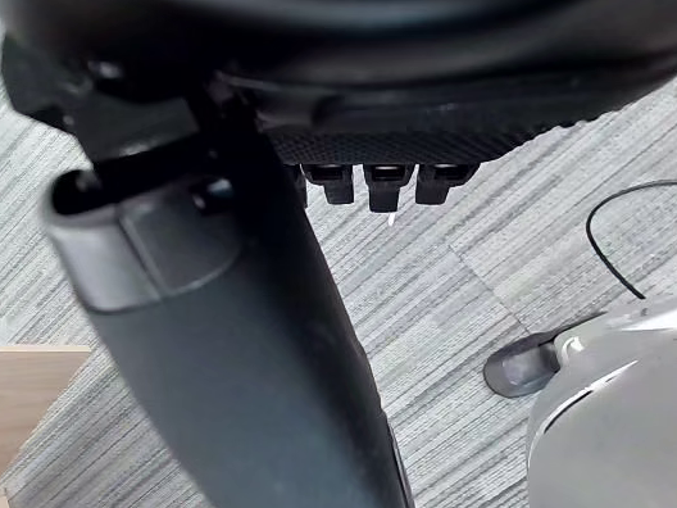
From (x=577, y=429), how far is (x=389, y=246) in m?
0.48

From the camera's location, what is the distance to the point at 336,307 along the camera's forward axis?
0.06 metres

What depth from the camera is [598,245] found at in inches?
20.35

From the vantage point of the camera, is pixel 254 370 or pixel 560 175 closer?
pixel 254 370

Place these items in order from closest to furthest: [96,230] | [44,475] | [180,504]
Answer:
[96,230], [180,504], [44,475]

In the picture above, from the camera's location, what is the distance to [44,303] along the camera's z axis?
0.92 metres

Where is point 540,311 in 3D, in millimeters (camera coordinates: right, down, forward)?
(284, 80, 533)

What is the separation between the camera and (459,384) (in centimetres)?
56.0

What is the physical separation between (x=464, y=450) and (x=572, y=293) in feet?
0.89

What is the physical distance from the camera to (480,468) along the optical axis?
53.6 centimetres

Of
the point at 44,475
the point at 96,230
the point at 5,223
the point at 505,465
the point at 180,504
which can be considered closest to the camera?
the point at 96,230

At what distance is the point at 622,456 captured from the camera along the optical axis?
129 millimetres

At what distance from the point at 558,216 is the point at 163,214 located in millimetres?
598

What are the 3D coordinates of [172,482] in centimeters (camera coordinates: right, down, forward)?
(-30.5, 42.1, 71.7)

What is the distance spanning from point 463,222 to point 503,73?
570 mm

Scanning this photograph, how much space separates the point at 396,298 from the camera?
61.1cm

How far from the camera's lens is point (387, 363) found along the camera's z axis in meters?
0.60

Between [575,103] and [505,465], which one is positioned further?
[505,465]

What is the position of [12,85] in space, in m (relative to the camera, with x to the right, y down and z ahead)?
(-0.039, -0.020, 0.048)

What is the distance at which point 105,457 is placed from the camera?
30.88 inches

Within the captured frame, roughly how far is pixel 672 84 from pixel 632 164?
122 millimetres

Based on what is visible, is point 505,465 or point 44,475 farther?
point 44,475

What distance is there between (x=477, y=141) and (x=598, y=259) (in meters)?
0.56
